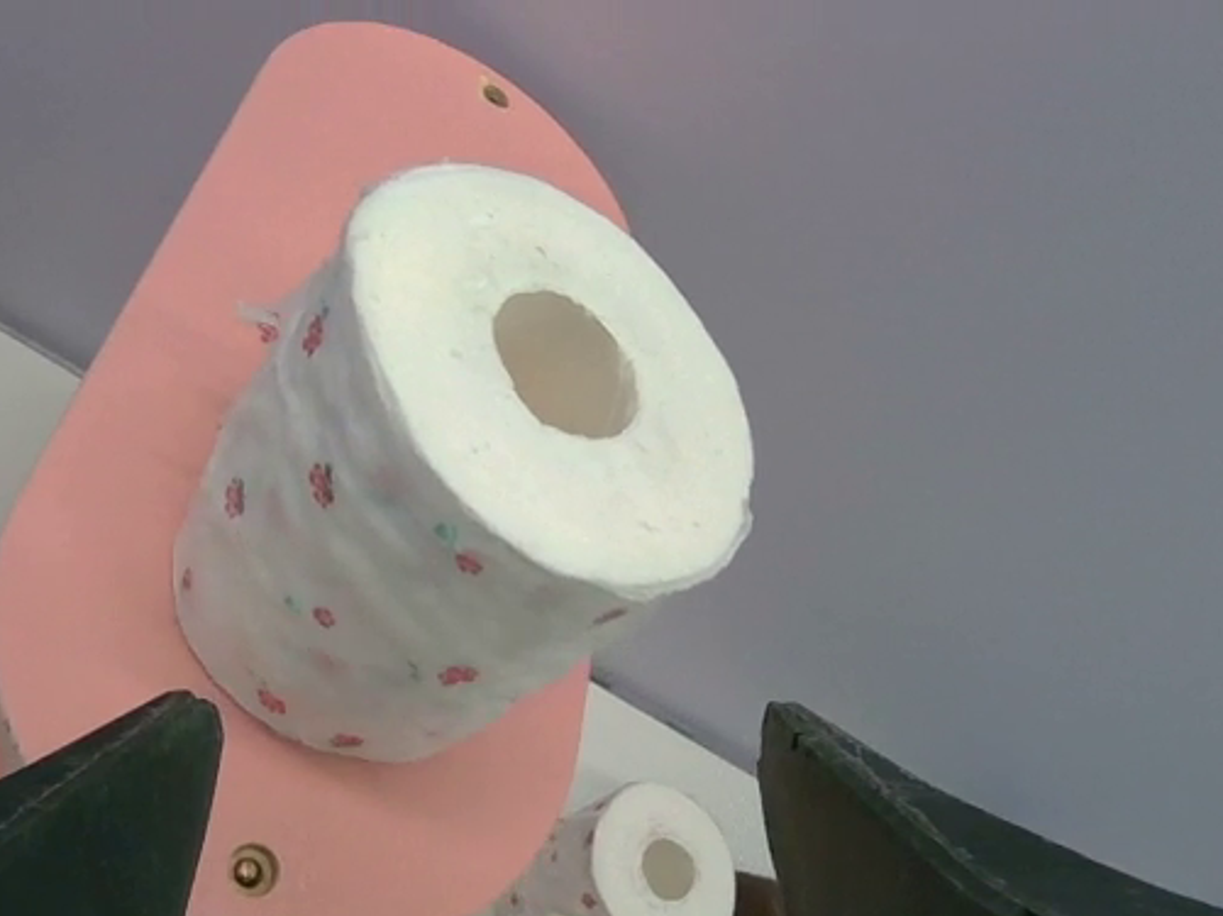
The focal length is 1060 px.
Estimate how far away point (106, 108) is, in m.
0.561
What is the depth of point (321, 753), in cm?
28.5
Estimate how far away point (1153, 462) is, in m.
0.569
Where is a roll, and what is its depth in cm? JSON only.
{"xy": [477, 477], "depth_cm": 19.9}
